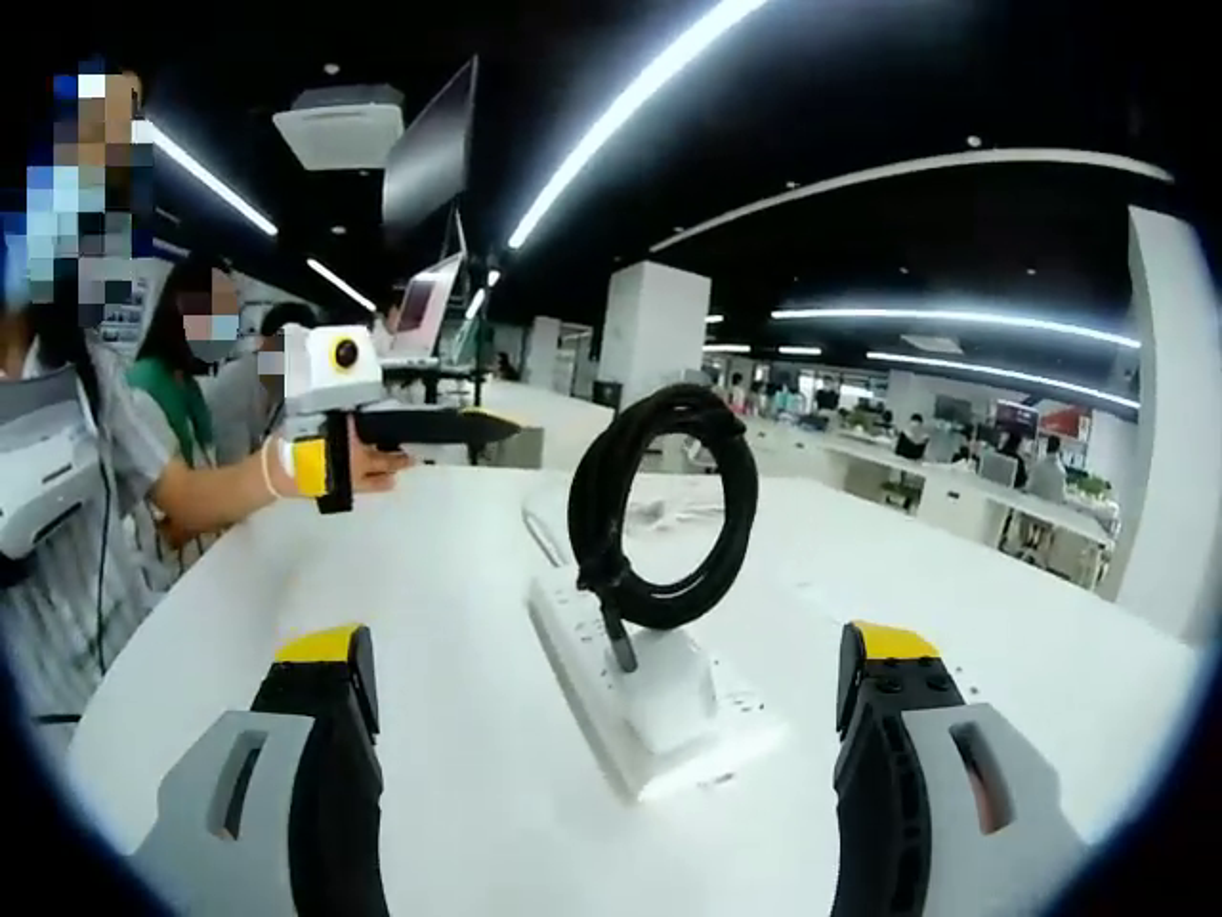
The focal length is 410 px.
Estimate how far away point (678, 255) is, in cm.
436.6
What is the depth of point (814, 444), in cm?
249.6
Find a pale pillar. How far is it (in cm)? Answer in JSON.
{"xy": [655, 300], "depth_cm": 462.2}
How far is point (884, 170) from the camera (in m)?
1.699
